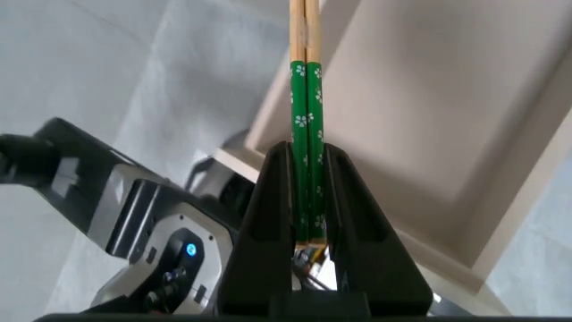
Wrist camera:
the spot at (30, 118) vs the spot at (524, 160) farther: the spot at (30, 118)
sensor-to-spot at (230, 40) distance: 1.035 m
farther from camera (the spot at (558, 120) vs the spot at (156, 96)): the spot at (156, 96)
